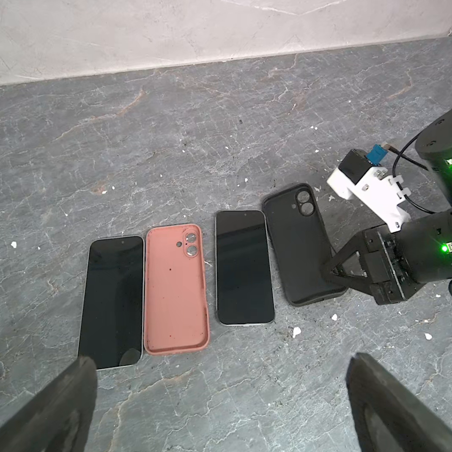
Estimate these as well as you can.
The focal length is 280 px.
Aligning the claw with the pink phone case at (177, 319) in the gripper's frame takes 2.0 in to the left and 6.6 in down.
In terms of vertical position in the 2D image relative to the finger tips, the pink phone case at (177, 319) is further up.
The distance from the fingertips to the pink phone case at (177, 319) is 10.2 in.
